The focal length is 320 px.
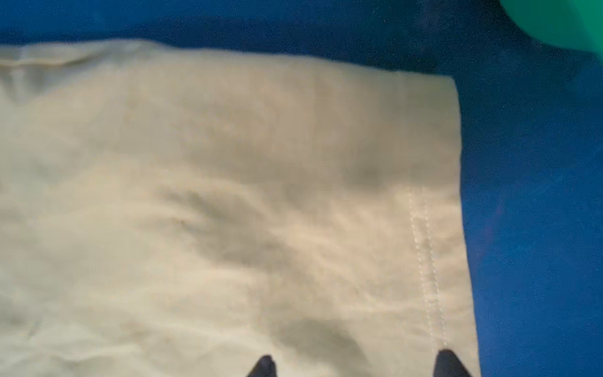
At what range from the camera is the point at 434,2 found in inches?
4.48

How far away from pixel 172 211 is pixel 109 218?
2.6 centimetres

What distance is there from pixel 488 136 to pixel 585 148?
1.62 inches

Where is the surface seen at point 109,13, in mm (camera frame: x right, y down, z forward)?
(-68, -59, 128)

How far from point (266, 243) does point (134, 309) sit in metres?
0.064

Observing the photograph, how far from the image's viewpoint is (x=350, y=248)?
13.4 centimetres

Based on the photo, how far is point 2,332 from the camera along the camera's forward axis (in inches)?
6.29

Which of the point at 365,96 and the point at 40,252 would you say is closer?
the point at 365,96

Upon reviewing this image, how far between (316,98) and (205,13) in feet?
0.161

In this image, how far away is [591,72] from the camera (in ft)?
0.363

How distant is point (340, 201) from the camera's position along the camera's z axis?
0.427 ft

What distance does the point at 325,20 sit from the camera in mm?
120

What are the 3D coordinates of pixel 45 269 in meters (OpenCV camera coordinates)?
(-0.105, 0.032, 0.150)

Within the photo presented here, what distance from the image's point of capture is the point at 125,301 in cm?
14.8

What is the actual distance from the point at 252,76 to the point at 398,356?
0.130 meters

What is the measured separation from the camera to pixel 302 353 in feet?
0.480

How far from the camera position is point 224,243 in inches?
5.42

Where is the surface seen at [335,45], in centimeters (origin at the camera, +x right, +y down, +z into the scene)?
(1.4, -5.1, 12.1)

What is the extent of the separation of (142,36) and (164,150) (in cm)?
3.9

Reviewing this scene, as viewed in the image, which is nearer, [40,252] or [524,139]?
[524,139]
